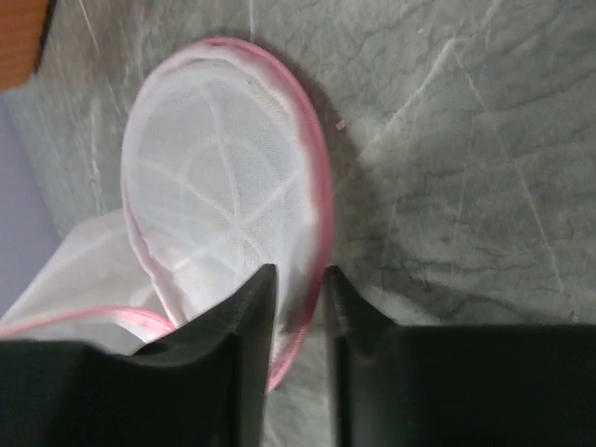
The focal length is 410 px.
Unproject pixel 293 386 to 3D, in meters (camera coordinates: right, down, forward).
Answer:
(-0.002, 0.091, 0.227)

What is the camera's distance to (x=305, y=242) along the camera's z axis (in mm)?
151

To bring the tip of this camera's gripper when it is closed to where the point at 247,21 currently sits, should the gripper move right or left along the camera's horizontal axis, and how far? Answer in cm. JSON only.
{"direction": "left", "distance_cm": 2.1}

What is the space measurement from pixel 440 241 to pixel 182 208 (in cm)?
14.1

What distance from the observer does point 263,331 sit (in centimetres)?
12.3

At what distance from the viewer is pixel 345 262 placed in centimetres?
15.7

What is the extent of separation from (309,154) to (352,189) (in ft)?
0.064

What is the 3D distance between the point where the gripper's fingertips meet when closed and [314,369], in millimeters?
78

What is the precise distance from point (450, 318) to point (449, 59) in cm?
7.8

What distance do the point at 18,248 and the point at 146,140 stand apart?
2.016 feet

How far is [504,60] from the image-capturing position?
3.57 inches

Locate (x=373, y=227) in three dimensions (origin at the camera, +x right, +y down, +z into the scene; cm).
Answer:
(2.7, 0.1, 14.0)

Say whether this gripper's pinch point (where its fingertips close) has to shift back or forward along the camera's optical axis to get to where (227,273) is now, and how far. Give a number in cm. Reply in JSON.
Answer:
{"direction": "forward", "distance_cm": 5.1}

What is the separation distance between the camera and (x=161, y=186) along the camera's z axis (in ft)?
0.735

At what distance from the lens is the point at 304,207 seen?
0.148 metres

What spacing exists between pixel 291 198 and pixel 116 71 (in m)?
0.187

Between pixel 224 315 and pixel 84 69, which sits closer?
pixel 224 315

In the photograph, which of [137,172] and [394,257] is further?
[137,172]

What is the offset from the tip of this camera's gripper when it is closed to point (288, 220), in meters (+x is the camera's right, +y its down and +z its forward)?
(-0.005, -0.019, 0.007)

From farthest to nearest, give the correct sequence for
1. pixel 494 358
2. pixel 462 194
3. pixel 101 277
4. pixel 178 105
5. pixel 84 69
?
pixel 84 69 → pixel 101 277 → pixel 178 105 → pixel 462 194 → pixel 494 358

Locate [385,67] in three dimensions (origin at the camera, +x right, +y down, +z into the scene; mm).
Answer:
(25, -45, 115)

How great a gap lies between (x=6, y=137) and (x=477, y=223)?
2.593ft

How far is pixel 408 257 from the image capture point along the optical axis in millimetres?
132

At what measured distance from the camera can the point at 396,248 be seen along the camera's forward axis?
13.5cm

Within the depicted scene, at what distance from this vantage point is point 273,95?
0.144m

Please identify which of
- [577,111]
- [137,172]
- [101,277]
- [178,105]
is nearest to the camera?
[577,111]

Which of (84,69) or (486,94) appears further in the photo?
(84,69)
